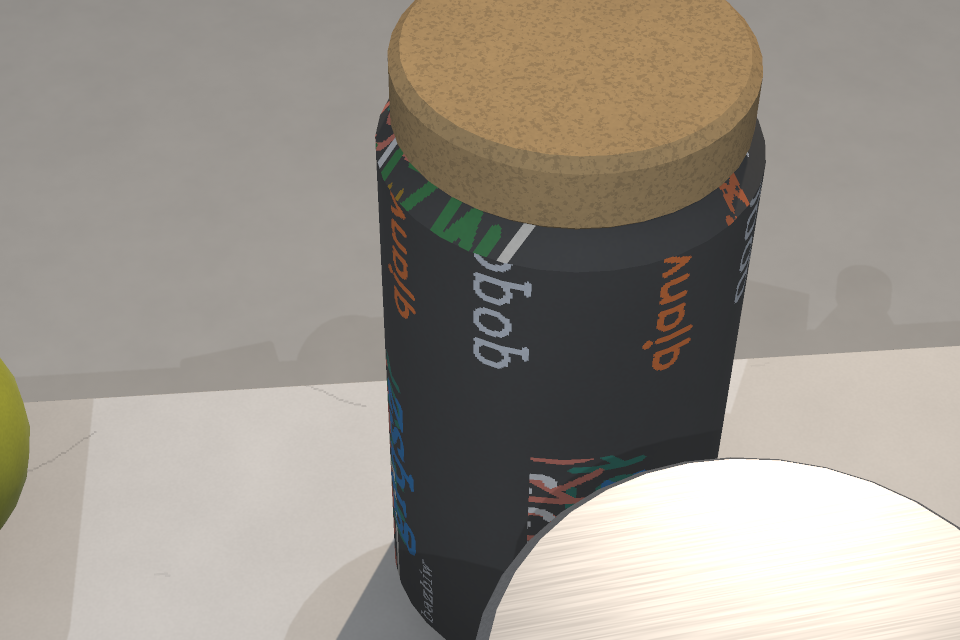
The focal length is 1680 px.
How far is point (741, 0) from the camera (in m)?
1.986
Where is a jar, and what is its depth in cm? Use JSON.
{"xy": [555, 264], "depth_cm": 26.9}
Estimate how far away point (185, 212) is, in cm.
171.1
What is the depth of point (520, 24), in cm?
28.3
